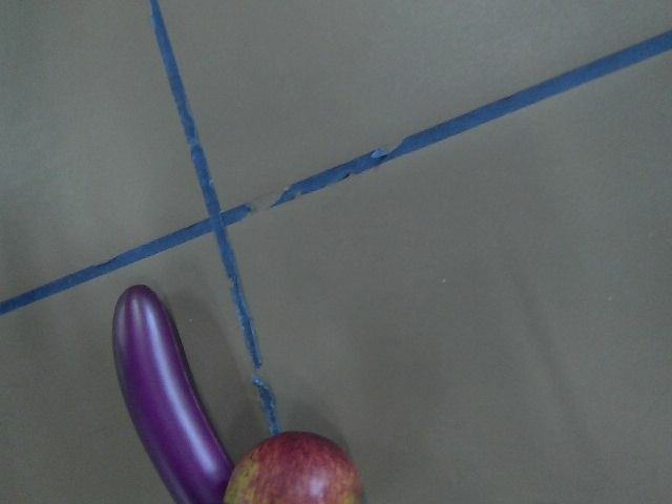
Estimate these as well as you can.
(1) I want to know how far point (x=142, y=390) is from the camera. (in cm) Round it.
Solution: Point (x=142, y=390) sits about 31 centimeters away.
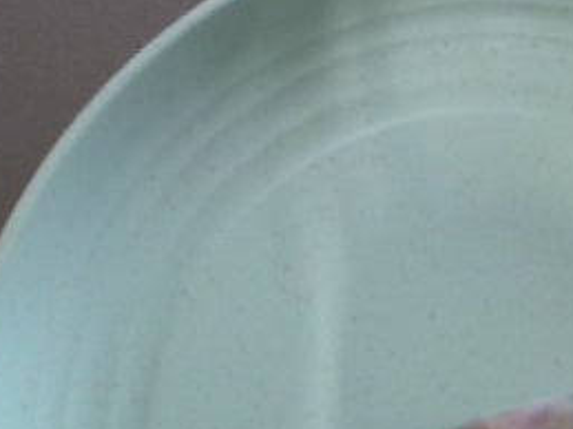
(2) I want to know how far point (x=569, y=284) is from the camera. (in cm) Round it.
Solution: Point (x=569, y=284) sits about 23 centimeters away.
